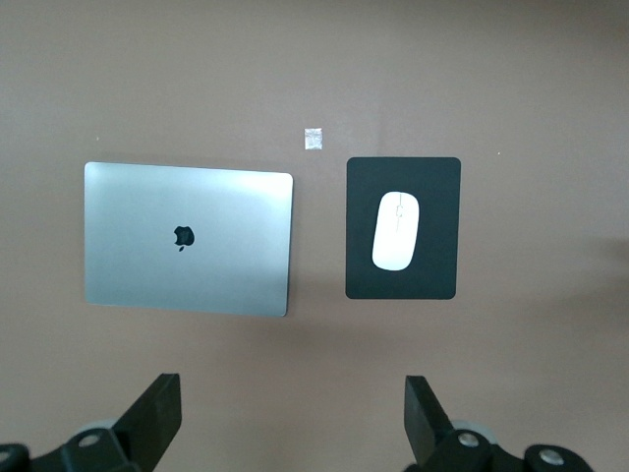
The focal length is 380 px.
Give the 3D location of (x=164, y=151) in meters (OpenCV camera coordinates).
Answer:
(-0.222, -0.128, 0.550)

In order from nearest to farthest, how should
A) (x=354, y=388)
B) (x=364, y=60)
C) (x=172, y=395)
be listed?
(x=172, y=395) < (x=364, y=60) < (x=354, y=388)

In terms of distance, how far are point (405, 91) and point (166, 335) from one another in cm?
50.3

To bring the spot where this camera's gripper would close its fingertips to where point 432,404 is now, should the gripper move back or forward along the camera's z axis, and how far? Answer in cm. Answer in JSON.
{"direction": "back", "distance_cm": 4.0}

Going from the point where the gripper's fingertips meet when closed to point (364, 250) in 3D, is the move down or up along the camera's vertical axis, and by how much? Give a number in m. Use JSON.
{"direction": "up", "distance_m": 0.048}

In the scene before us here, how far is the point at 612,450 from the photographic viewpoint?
1.913 feet

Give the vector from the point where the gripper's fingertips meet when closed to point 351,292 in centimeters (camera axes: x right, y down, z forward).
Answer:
(6.0, 1.5, 40.2)

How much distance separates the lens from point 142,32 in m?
0.534

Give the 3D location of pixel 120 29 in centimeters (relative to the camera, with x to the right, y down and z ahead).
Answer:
(-27.9, -29.8, 53.4)

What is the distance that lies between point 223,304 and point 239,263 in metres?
0.068

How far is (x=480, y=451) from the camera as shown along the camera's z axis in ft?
0.324

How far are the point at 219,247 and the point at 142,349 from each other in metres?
0.204

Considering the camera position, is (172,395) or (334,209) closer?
(172,395)

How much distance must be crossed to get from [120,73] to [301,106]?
0.264 metres

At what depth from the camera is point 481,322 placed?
0.567 meters

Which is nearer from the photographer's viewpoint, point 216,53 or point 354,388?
point 216,53

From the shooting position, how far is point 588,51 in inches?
20.56

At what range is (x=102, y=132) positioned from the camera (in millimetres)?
550

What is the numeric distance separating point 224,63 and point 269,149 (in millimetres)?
136

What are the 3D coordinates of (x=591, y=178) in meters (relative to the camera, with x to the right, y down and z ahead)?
(0.392, -0.089, 0.541)

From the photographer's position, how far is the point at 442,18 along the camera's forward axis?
52.2 centimetres

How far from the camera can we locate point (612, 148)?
21.09 inches

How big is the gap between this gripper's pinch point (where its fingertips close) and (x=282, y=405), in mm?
468

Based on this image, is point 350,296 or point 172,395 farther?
point 350,296

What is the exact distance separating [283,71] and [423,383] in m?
0.500

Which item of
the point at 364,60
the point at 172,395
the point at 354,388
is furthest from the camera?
the point at 354,388

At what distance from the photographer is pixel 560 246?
552 millimetres
